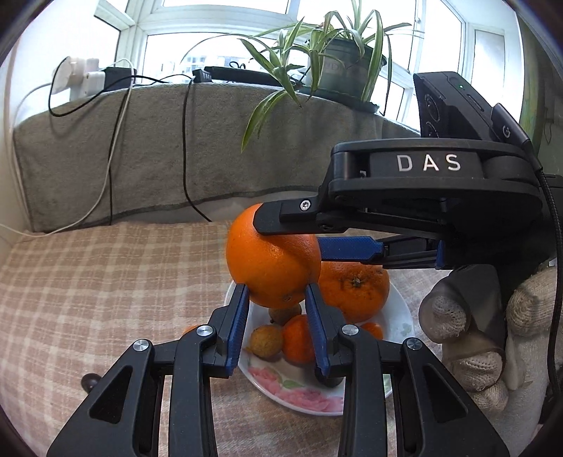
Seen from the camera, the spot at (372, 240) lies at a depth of 14 cm.
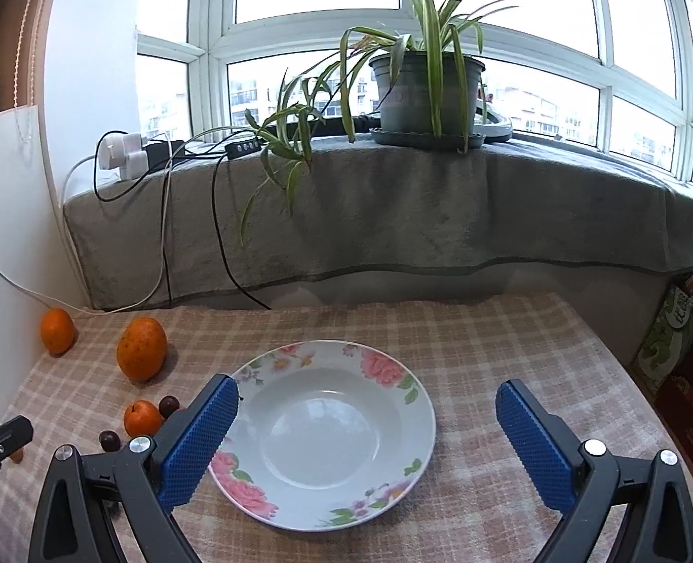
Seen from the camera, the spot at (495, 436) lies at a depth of 21 cm.
